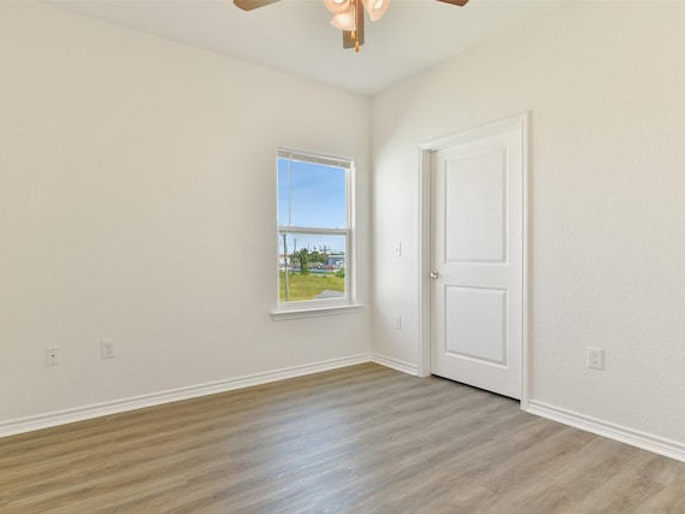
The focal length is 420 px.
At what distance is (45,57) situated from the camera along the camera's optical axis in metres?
2.58

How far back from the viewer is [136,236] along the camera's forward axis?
2.90 meters

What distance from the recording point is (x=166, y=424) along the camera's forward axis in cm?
263

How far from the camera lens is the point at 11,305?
2.48 metres

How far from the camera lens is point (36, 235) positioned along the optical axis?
2551 millimetres

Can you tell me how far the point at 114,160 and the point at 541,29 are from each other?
2985mm

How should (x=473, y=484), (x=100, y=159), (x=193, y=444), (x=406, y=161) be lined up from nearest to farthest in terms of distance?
(x=473, y=484) < (x=193, y=444) < (x=100, y=159) < (x=406, y=161)

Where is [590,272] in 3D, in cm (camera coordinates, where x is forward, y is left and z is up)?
(256, -150, -9)

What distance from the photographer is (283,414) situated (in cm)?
280

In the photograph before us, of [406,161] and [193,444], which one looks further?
[406,161]

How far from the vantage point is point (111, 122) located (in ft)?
9.22

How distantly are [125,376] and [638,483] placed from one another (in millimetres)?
3028

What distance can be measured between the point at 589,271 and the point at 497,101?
1359mm

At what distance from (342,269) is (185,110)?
1.95 meters

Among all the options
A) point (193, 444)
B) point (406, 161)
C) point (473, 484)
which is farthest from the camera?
point (406, 161)

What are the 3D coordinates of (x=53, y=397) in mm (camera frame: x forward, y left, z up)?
(2610, 1831, -892)

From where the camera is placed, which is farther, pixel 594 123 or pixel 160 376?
pixel 160 376

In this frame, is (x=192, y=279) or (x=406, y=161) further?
(x=406, y=161)

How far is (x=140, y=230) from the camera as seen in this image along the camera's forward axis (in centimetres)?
292

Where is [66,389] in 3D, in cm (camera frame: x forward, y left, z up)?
(265, 178, -85)

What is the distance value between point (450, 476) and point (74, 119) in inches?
120

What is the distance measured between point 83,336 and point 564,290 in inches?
123

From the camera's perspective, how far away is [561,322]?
2.70 meters
